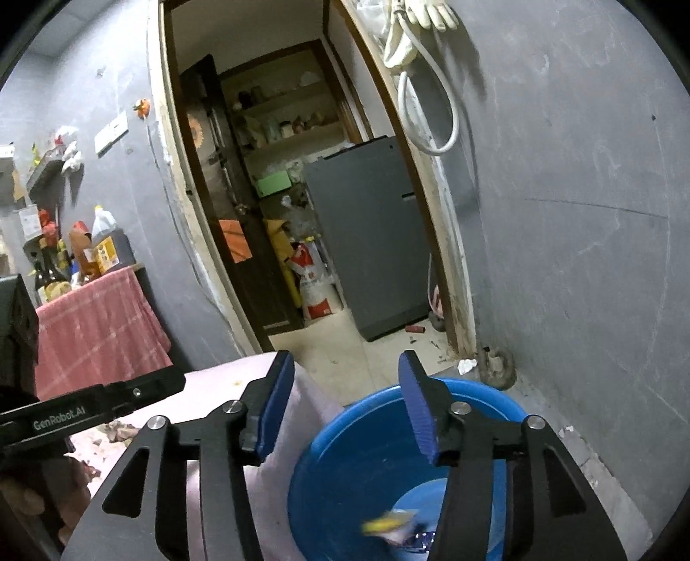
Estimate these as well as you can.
Who's closer to the camera, the pink flowered cloth at 311,401 or the spot at 360,111?
A: the pink flowered cloth at 311,401
B: the spot at 360,111
A
Tell me the distance between the camera and the blue plastic basin at 371,436.
A: 0.163 meters
B: 0.327 meters
C: 0.041 meters
D: 0.081 meters
B
Okay, the white paper scrap at 465,365 versus the grey cabinet at 371,233: which one's closer to the camera?
A: the white paper scrap
B: the grey cabinet
A
Let me know the depth of the spot at 404,68.
A: 0.490 meters
B: 0.998 meters
A
Camera-to-spot at 133,170 range?
A: 1.250 meters
B: 0.600 meters
B
Guess how far the spot at 396,278 is from the lens.
A: 1.167 meters
B: 0.550 meters
C: 1.699 meters
D: 0.801 meters
A
How far does the spot at 287,201 lie from the point of view of this shot?
A: 1.639 meters
B: 1.054 meters
A
How far is the spot at 327,243 from me, looking through this camera?
A: 1.094 meters
B: 0.542 meters
C: 4.458 meters
D: 2.208 meters
A
